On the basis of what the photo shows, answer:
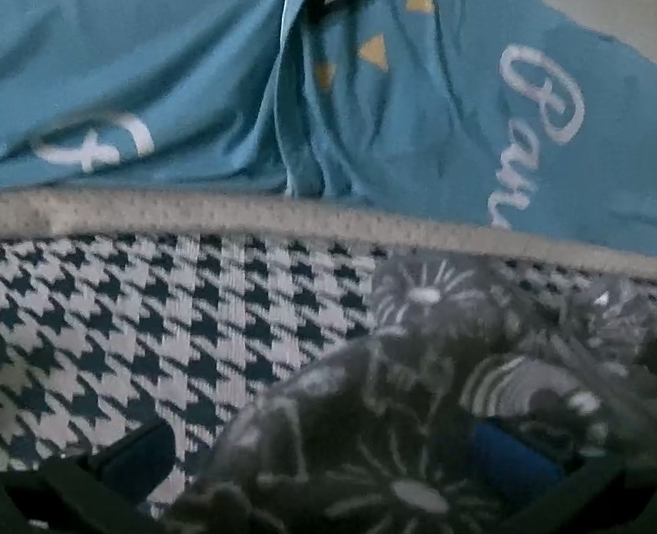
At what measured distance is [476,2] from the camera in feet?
0.864

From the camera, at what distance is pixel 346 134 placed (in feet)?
0.895

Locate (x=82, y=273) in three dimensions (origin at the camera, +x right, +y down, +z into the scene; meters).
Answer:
(-0.124, 0.001, 0.220)

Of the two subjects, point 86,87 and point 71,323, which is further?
point 86,87

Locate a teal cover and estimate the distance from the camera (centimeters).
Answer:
[127,62], 22.7 centimeters

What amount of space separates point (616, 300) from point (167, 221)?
27.2 centimetres

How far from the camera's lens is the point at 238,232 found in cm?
26.7

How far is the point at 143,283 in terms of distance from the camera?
0.224 m

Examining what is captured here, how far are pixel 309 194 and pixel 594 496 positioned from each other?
237 millimetres

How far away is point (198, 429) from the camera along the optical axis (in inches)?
6.92

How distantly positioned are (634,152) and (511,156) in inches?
5.15

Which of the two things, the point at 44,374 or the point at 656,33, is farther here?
the point at 656,33

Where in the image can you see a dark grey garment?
(372, 396)

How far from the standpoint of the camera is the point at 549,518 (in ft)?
0.214

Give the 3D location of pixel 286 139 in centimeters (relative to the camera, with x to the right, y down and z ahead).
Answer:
(-2.4, -7.2, 26.3)

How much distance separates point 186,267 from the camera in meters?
0.239

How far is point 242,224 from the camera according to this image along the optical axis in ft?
0.869

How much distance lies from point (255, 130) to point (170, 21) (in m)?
0.080
